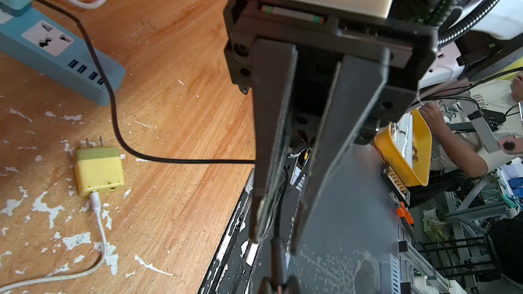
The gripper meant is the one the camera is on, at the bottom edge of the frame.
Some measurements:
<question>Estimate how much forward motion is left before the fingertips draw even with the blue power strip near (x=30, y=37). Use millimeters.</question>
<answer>235 millimeters</answer>
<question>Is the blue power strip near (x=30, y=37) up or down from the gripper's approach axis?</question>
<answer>up</answer>
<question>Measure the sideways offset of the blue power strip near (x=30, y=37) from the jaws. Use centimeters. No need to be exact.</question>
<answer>left by 27 centimeters</answer>
